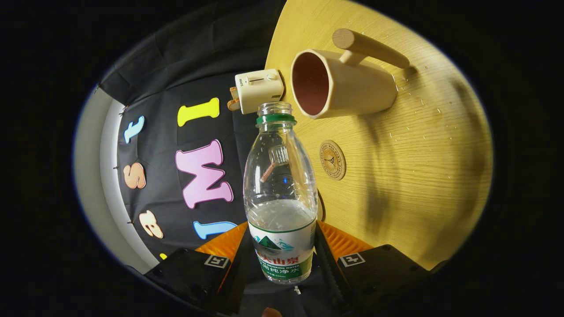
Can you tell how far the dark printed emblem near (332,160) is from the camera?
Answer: 295 mm
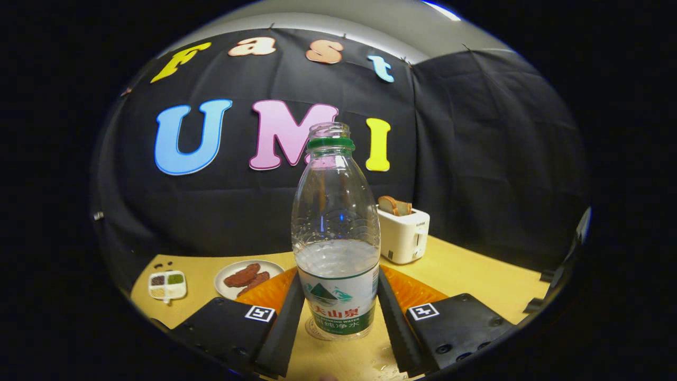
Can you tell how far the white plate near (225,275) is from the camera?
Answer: 347 mm
